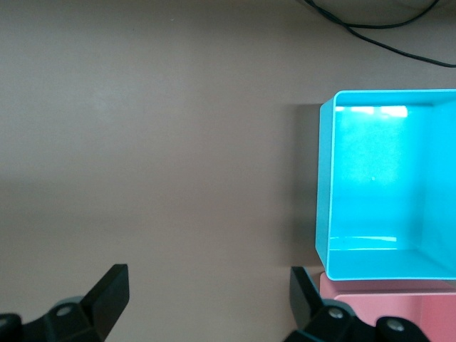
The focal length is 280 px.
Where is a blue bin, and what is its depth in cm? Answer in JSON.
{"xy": [387, 201], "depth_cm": 55.5}
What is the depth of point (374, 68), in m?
0.517
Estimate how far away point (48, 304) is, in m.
0.592
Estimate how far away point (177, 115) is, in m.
0.532
